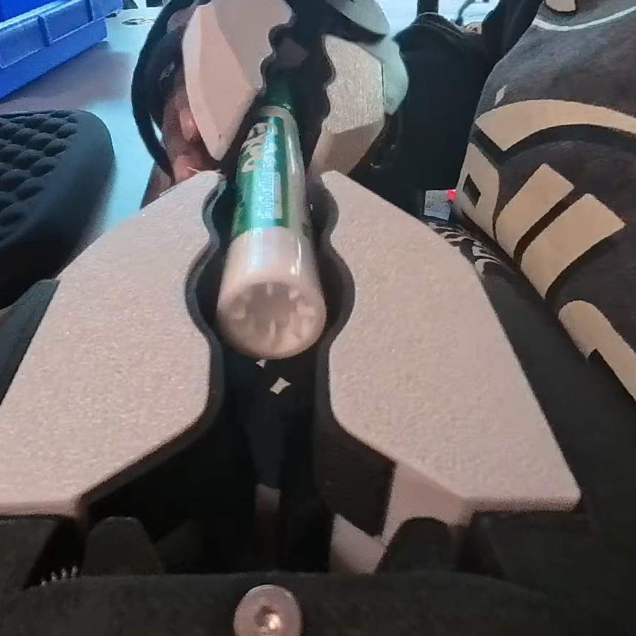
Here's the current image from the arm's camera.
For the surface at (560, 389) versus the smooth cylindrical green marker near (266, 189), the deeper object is the smooth cylindrical green marker near (266, 189).
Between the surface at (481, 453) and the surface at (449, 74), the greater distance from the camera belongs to the surface at (449, 74).
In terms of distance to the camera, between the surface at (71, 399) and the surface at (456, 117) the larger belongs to the surface at (456, 117).
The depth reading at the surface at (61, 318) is 8.5cm.
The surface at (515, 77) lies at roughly 20.7cm from the camera.
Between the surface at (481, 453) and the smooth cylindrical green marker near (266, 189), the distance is 6.8cm.
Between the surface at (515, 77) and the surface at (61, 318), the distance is 18.7cm.
